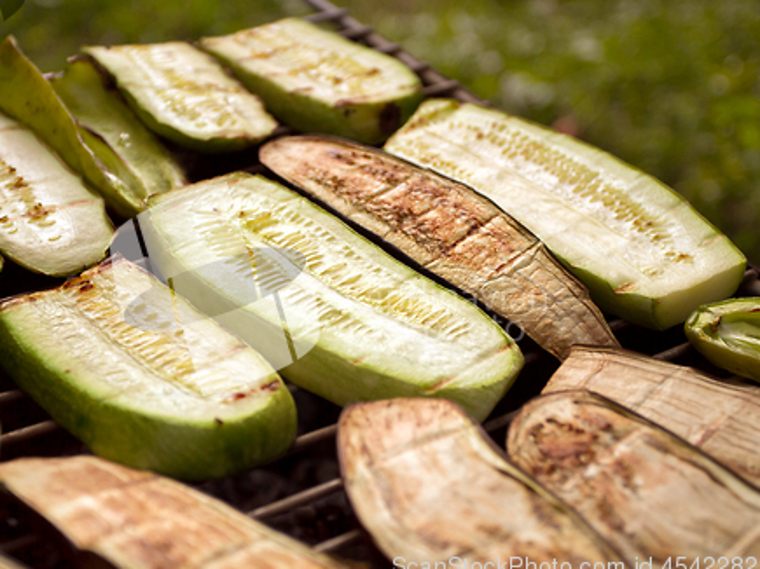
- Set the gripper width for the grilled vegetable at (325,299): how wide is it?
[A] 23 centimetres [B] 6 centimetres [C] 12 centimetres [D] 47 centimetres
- B
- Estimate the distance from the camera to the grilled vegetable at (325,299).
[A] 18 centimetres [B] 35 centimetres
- B
